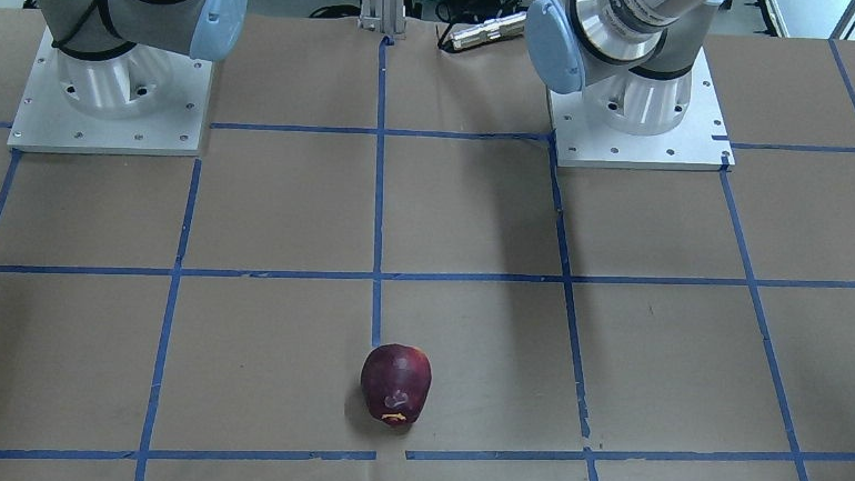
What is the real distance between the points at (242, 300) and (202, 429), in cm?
17.1
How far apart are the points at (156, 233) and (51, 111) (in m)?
0.256
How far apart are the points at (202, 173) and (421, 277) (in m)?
0.335
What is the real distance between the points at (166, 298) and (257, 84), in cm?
37.9
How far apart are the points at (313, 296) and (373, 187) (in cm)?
18.5
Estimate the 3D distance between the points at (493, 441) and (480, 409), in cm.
4.3
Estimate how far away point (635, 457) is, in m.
0.868
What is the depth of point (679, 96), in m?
1.076
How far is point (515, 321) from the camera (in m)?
0.946
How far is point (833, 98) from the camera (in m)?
1.167
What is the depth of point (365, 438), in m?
0.860
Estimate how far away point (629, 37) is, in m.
0.860
